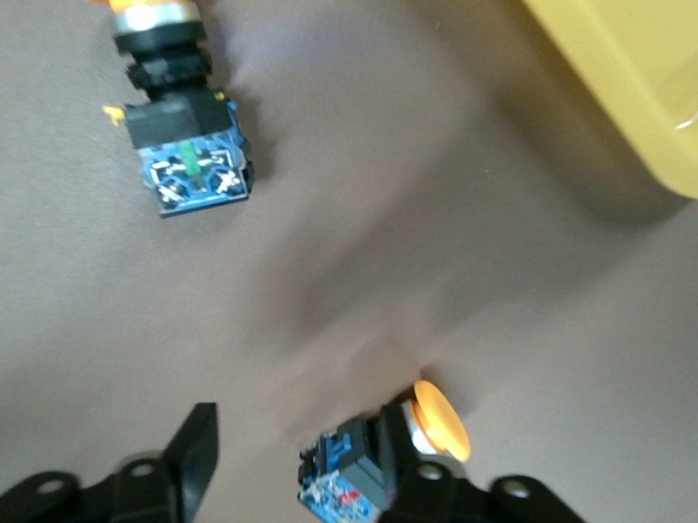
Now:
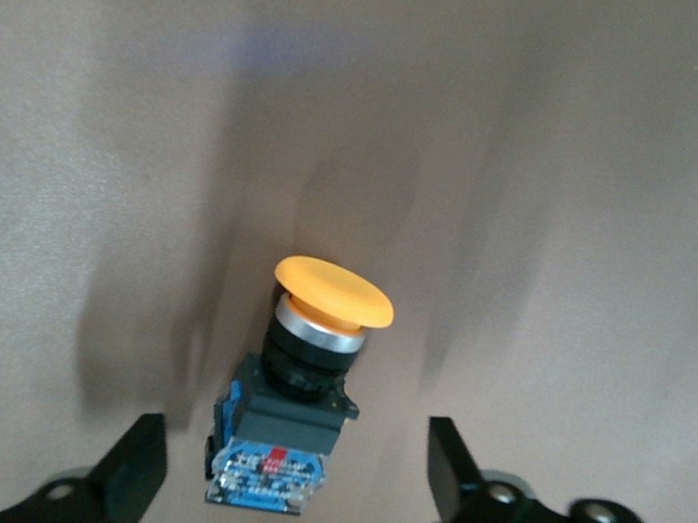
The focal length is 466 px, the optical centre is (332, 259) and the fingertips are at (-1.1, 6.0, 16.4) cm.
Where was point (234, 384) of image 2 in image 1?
[347, 437]
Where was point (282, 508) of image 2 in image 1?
out of view
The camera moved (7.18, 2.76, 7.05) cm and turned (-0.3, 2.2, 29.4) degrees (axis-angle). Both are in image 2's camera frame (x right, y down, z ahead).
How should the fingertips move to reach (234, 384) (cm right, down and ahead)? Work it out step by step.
Same point in image 1: (347, 437)
Lens distortion: small
Without the rotation = (347, 437) rotated by (0.3, -2.2, -29.4) degrees = (414, 408)
Shift in x = 414 − 234 = 180 px
Pixels from centre = 414 − 332 = 82 px
Depth = (focal length × move right − pixels from centre × move ahead) ÷ shift = (466 × 7.18 − 82 × 7.05) ÷ 180 = (3345.88 − 578.1) ÷ 180 = 2767.78 ÷ 180 = 15.4 cm
Right of the camera = (x − centre x) × depth ÷ focal length = (234 − 332) × 15.4 ÷ 466 = -3.2 cm
Down from the camera = (y − centre y) × depth ÷ focal length = (384 − 259) × 15.4 ÷ 466 = 4.1 cm
From the fingertips = (right, down, depth) − fingertips = (-3.2, 4.1, 15.4) − (-1.1, 6.0, 16.4) = (-2.1, -1.9, -1.0) cm
Between the fingers? no
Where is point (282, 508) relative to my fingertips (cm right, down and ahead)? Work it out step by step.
Same point in image 1: out of view, so can't triangulate
Estimated depth ≈ 14.6 cm
Right of the camera = (x − centre x) × depth ÷ focal length = (282 − 332) × 14.6 ÷ 466 = -1.6 cm
Down from the camera = (y − centre y) × depth ÷ focal length = (508 − 259) × 14.6 ÷ 466 = 7.8 cm
From the fingertips = (right, down, depth) − fingertips = (-1.6, 7.8, 14.6) − (-1.1, 6.0, 16.4) = (-0.5, 1.8, -1.8) cm
Between the fingers? maybe
